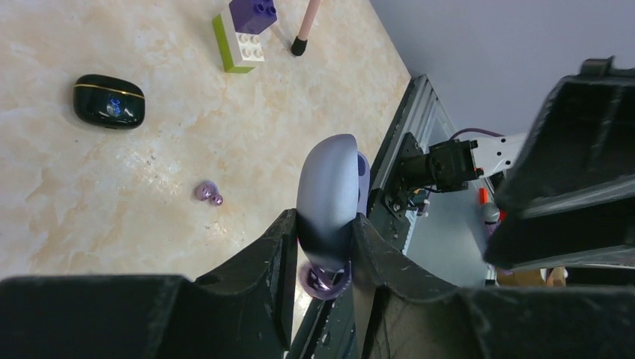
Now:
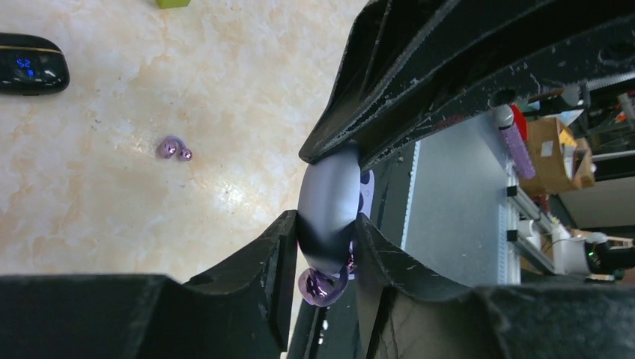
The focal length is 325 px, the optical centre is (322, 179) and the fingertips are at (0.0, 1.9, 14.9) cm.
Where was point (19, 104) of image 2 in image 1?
[98, 133]
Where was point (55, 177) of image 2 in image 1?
[107, 200]
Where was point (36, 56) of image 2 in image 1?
[125, 98]
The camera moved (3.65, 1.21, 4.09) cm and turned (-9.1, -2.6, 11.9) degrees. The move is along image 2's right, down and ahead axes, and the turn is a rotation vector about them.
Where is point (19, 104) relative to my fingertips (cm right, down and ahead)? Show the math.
Match in image 1: (98, 133)
Lens distortion: small
With the camera's turn undone = (98, 133) rotated by (9.1, 2.6, -11.9) degrees = (104, 128)
Parallax in x = 104 - 19 = 85 px
Pixels from centre = 104 - 322 = -218 px
Depth = (focal length * move right - pixels from centre * move ahead) / parallax = (325 * 3.65 - (-218) * 4.09) / 85 = (1186.25 - (-891.62)) / 85 = 2077.87 / 85 = 24.4 cm
Right of the camera: about -23.1 cm
Down from the camera: about -5.8 cm
Offset = (right, down, depth) - fingertips = (-23.1, -5.8, 24.4) - (0.0, 1.9, 14.9) = (-23.1, -7.7, 9.5) cm
Would closing now pinch that exact spot? no
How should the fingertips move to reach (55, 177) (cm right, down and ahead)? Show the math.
Match in image 1: (107, 200)
Lens distortion: small
With the camera's turn undone = (107, 200) rotated by (9.1, 2.6, -11.9) degrees = (132, 190)
Parallax in x = 132 - 55 = 77 px
Pixels from centre = 132 - 322 = -190 px
Depth = (focal length * move right - pixels from centre * move ahead) / parallax = (325 * 3.65 - (-190) * 4.09) / 77 = (1186.25 - (-777.1)) / 77 = 1963.35 / 77 = 25.5 cm
Right of the camera: about -21.3 cm
Down from the camera: about -0.2 cm
Offset = (right, down, depth) - fingertips = (-21.3, -0.2, 25.5) - (0.0, 1.9, 14.9) = (-21.3, -2.1, 10.6) cm
Would closing now pinch that exact spot? no
